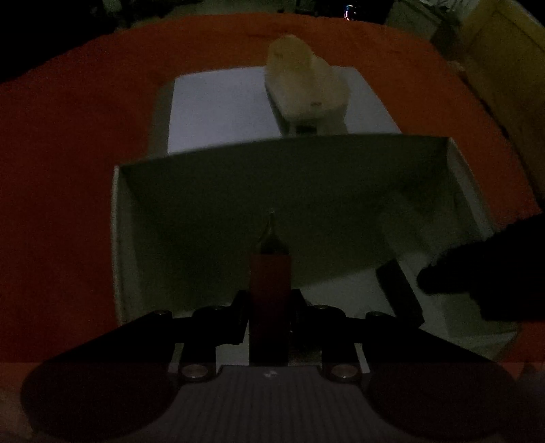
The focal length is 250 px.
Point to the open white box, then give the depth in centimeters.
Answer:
(118, 239), 14.2 centimeters

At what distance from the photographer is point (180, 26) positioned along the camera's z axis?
464 mm

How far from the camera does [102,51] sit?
1.332 ft

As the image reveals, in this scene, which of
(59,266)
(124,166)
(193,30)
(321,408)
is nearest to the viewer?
(321,408)

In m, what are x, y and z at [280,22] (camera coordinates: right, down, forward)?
(0.016, -0.589, 0.516)

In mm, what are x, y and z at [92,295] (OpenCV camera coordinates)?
(-206, 68, 227)

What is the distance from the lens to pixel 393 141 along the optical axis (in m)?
0.205

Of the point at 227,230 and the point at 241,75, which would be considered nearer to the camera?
the point at 227,230

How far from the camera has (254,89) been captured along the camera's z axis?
34.9cm

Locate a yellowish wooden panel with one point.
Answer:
[504,58]

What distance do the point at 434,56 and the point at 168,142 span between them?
3.104ft

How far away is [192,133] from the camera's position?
30.4 cm

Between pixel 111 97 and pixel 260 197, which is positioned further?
pixel 111 97

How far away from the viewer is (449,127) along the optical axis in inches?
16.70

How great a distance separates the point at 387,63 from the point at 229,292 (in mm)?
647

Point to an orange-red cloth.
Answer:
(58,164)

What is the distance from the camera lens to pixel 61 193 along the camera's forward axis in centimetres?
26.4

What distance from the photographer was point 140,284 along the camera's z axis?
16.3cm

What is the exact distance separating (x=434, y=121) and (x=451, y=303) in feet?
1.272

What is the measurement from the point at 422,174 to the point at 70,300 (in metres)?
0.444
